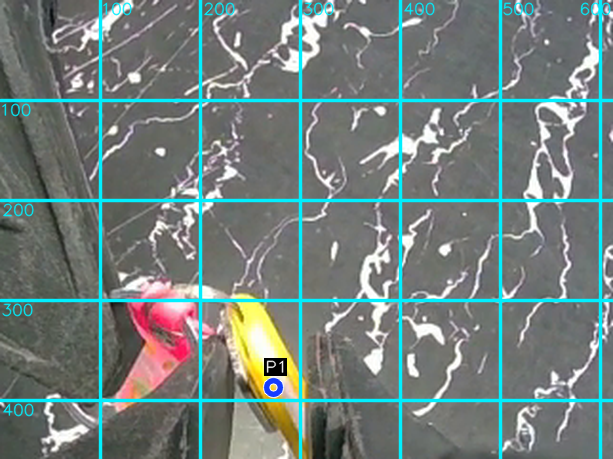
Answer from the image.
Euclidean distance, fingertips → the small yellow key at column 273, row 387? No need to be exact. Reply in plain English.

1 centimetre away.

